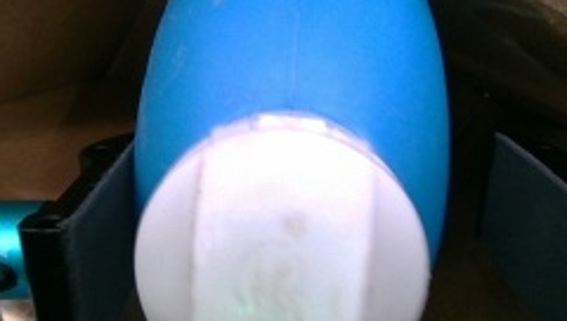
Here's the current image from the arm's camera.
nearer to lens (the surface at x=249, y=230 / the surface at x=98, y=109) = the surface at x=249, y=230
camera-to-surface at x=561, y=62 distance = 104mm
estimated depth of the surface at x=98, y=5 = 177mm
sensor-to-surface at x=62, y=215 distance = 70mm
the surface at x=98, y=109 to the surface at x=561, y=62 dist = 154mm
the surface at x=34, y=29 camera distance = 141mm
